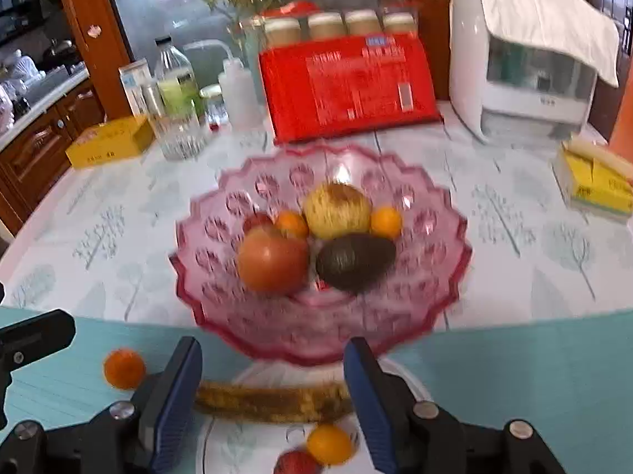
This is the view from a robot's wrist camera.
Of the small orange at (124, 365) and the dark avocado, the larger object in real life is the dark avocado.
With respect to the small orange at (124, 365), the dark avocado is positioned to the right in the frame.
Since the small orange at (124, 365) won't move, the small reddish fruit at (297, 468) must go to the left in the image to meet it.
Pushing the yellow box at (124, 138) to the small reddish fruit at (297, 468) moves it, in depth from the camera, closer
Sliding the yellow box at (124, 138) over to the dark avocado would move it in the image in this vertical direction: down.
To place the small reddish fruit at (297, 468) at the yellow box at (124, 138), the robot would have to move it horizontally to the left in the image.
